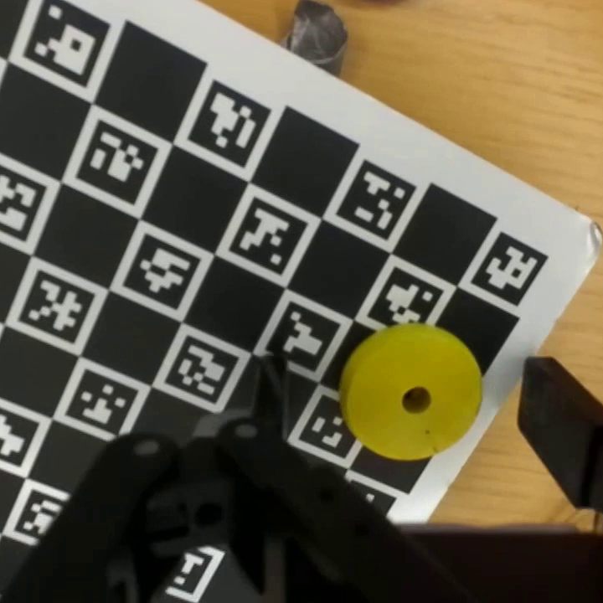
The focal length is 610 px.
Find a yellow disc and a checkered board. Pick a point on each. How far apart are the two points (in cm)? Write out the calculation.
Yellow disc: pixel (411, 392), depth ≈ 16.7 cm
Checkered board: pixel (90, 203), depth ≈ 15.0 cm
Gap in the image plane ≈ 9.5 cm
Depth gap = 16.7 - 15.0 = 1.7 cm
Distance = √(gap in the image plane² + depth gap²) = √(9.5² + 1.7²) = 9.7 cm
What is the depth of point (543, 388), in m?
0.149
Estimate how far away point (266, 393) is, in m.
0.143
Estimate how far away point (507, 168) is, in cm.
17.3
